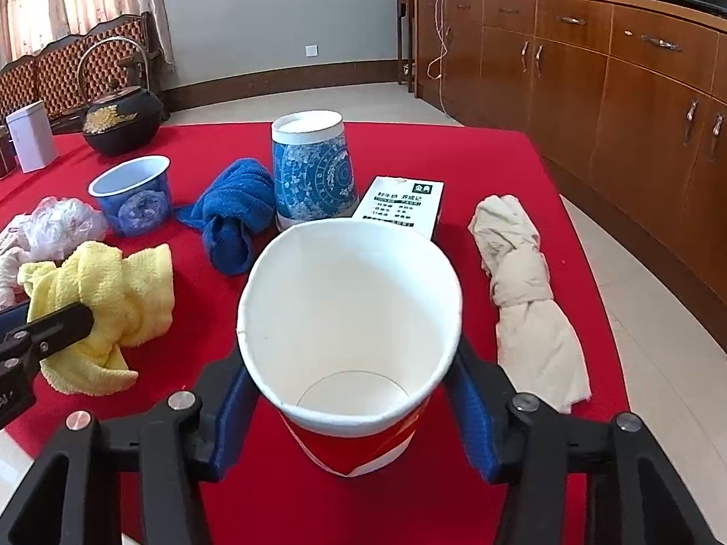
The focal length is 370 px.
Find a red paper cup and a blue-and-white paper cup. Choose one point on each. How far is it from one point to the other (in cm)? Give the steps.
Red paper cup: pixel (349, 312), depth ≈ 12.9 cm
Blue-and-white paper cup: pixel (315, 187), depth ≈ 25.9 cm
Difference in the image plane ≈ 6.6 cm
Depth difference = 25.9 − 12.9 = 13.0 cm
Distance = √(difference in the image plane² + depth difference²) = √(6.6² + 13.0²) = 14.6 cm
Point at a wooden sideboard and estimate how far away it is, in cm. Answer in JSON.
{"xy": [659, 140], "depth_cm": 72.3}
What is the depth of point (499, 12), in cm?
126.4
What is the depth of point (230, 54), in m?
2.341
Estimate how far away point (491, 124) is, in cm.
156.0
